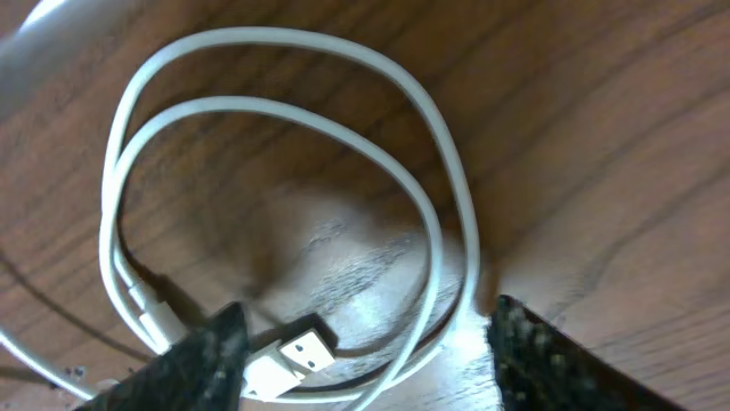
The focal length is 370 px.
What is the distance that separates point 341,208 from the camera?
9.8 cm

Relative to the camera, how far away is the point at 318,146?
0.093 metres

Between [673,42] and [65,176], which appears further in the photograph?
[65,176]

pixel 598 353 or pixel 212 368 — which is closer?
pixel 212 368

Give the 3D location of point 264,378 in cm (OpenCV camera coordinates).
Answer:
(-2.9, 5.2, 11.0)

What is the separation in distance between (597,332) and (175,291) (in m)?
0.124

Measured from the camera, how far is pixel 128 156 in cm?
9.6

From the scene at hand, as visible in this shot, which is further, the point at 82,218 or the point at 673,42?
the point at 82,218

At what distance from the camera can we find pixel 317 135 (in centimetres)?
9.2

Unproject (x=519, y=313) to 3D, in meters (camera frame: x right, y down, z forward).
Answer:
(0.037, 0.026, 0.086)

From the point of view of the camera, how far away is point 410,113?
0.288ft

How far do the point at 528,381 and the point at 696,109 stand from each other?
72 mm

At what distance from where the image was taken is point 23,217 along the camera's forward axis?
4.23 inches

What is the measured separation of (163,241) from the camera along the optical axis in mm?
106

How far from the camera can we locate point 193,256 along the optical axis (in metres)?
0.107

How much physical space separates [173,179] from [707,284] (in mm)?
144

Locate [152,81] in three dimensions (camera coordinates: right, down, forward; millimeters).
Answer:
(-52, -30, 91)

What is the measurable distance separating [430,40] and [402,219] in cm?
4.4

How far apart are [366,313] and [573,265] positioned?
5.8 centimetres

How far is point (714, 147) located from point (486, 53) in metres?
0.058

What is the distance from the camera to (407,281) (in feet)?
0.339
